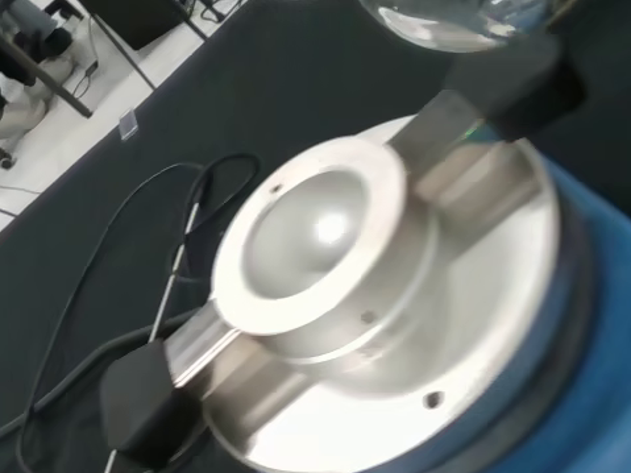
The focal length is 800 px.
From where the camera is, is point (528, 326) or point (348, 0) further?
point (348, 0)

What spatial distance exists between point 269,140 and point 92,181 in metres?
0.21

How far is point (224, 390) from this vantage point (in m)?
0.27

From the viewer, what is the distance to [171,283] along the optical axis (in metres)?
0.51

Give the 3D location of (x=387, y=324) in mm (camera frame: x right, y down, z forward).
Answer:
(21, 26, 236)

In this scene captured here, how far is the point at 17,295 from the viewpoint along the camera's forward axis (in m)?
0.64

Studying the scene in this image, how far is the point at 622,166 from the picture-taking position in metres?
0.36

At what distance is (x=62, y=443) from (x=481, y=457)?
0.33 m

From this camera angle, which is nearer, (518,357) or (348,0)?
(518,357)

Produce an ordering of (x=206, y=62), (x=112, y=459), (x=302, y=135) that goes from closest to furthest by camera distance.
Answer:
(x=112, y=459) → (x=302, y=135) → (x=206, y=62)

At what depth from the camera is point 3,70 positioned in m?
3.13

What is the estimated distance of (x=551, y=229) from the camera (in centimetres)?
24.2

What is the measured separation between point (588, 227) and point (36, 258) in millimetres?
510

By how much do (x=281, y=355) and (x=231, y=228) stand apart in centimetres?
5.9

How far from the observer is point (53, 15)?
3.62 metres

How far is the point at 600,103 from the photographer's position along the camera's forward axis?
38.7 cm

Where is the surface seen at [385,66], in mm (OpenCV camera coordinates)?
(44, -109, 518)

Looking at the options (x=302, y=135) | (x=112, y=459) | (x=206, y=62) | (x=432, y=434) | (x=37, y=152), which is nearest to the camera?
(x=432, y=434)

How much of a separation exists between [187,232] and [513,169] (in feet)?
1.04

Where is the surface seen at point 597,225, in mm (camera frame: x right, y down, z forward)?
(93, -3, 272)

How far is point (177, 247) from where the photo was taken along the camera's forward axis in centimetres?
53.6

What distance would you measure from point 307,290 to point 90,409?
295 millimetres

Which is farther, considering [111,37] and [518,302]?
[111,37]
